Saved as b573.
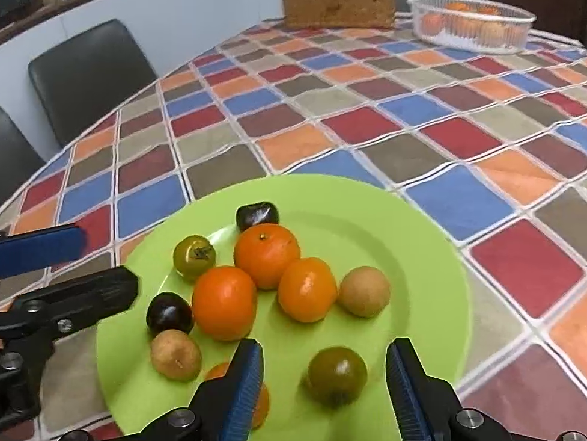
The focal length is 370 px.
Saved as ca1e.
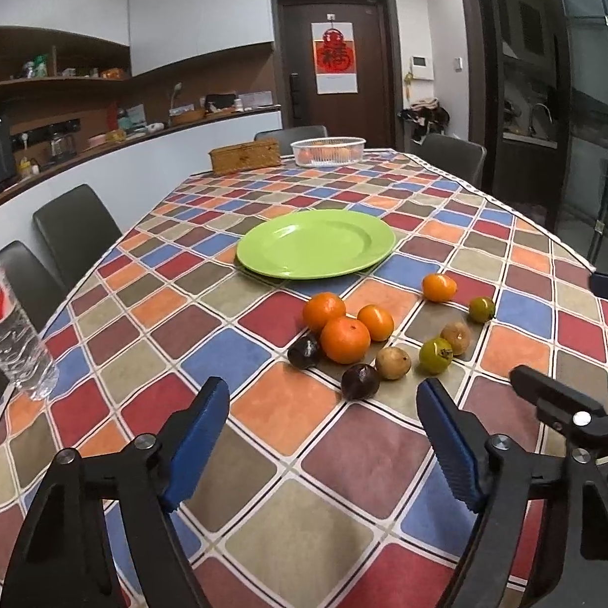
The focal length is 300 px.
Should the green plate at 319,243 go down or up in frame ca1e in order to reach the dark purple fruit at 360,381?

down

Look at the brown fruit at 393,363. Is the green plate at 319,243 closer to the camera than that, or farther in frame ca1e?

farther

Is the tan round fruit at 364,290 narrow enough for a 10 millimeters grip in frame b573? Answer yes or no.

no

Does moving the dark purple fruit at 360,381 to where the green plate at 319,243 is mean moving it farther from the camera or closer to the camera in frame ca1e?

farther

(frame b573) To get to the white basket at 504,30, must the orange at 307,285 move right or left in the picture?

right

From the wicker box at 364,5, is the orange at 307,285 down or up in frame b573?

down

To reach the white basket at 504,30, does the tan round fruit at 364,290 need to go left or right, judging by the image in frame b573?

right

